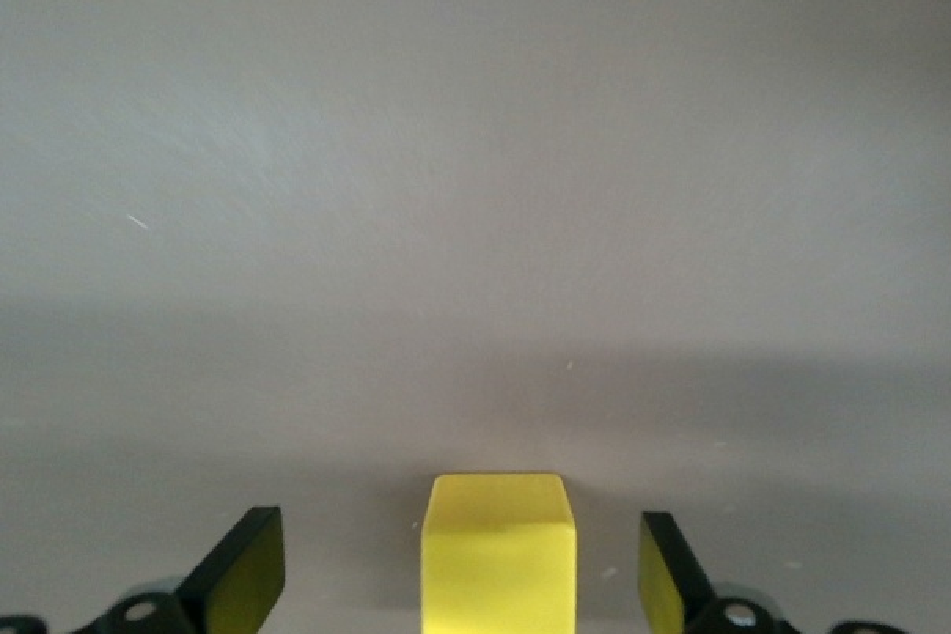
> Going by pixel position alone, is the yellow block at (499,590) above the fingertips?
No
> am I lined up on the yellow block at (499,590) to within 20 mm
No
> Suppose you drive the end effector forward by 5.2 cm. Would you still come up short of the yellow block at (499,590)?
No
